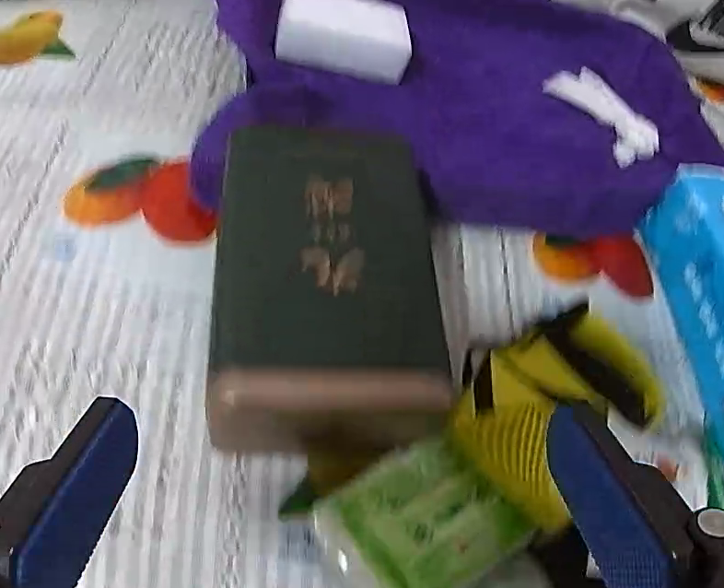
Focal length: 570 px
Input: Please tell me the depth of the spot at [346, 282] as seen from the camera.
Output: 19.0 cm
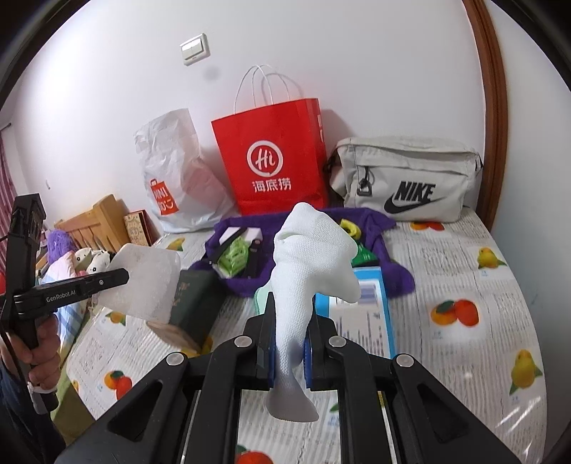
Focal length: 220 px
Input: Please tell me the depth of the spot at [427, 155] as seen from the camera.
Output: 37.1 cm
